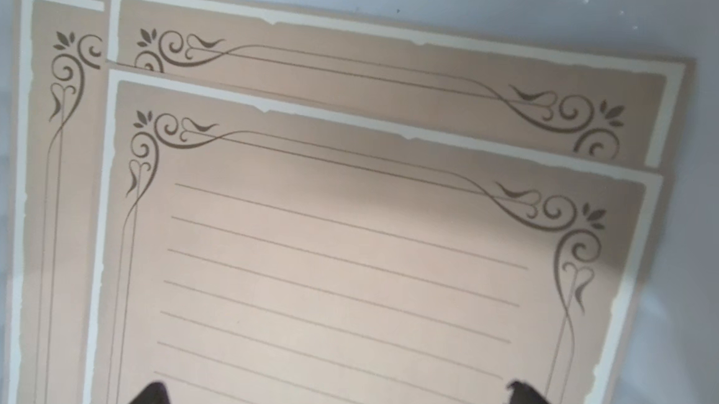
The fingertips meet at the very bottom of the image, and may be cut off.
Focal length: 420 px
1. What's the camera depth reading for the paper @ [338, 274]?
Its depth is about 149 millimeters.
